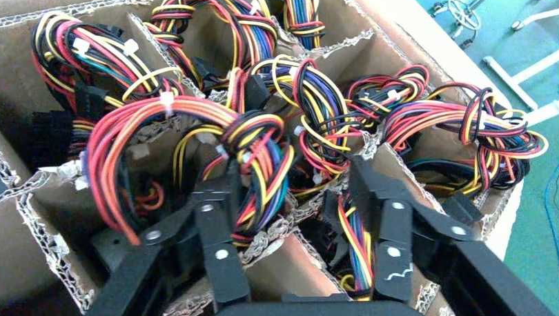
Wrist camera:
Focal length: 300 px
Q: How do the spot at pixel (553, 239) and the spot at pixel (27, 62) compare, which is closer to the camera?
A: The spot at pixel (27, 62).
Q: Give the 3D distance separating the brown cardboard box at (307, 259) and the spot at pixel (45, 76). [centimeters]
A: 17.7 centimetres.
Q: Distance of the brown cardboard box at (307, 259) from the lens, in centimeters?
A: 16.5 centimetres.
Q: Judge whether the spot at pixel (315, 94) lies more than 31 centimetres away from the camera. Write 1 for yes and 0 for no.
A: 0
